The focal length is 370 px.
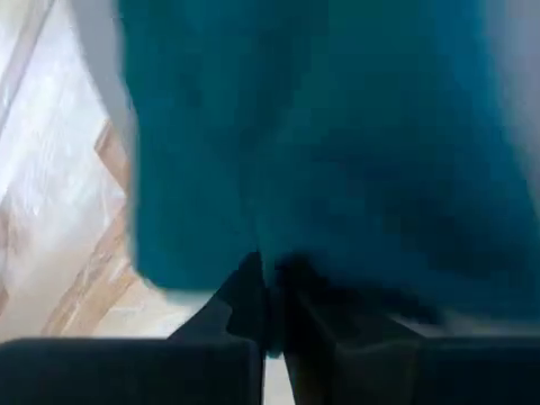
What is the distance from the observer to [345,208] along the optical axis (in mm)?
119

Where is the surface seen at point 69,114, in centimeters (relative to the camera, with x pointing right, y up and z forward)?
(-10.0, 4.4, 17.4)

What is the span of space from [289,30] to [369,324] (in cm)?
9.7

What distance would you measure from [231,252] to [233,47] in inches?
2.96

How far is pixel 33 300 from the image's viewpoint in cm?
20.2

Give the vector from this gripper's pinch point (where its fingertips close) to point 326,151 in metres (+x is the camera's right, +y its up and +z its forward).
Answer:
(0.017, 0.037, 0.011)

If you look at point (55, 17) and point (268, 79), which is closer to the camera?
point (268, 79)

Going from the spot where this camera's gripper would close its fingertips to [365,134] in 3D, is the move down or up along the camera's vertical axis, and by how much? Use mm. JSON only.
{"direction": "up", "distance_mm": 41}

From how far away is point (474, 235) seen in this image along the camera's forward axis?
0.10 metres

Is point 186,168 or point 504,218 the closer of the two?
point 504,218

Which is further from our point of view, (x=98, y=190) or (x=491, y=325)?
(x=98, y=190)

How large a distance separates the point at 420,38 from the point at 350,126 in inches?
1.18

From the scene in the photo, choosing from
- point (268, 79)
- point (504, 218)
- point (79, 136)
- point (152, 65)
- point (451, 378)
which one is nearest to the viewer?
point (451, 378)

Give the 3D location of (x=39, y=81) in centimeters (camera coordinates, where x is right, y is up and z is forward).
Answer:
(-12.2, 6.4, 18.3)

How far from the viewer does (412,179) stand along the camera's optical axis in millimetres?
110

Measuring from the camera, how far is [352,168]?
118mm

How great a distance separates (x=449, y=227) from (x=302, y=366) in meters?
0.06

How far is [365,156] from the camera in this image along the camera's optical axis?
0.12 metres

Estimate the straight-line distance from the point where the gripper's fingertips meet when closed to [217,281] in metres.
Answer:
0.04

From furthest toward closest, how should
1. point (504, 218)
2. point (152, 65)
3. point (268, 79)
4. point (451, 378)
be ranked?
1. point (152, 65)
2. point (268, 79)
3. point (504, 218)
4. point (451, 378)

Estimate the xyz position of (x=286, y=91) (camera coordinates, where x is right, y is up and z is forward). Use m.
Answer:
(0.005, 0.038, 0.125)

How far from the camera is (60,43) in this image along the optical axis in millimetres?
173

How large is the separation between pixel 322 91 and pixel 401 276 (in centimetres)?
6.2

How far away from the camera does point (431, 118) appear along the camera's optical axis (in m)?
0.11

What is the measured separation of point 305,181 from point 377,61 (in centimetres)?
4.3

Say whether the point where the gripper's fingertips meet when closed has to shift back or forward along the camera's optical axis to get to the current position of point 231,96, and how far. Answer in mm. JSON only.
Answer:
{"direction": "forward", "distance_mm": 24}

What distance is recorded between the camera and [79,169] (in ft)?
0.57
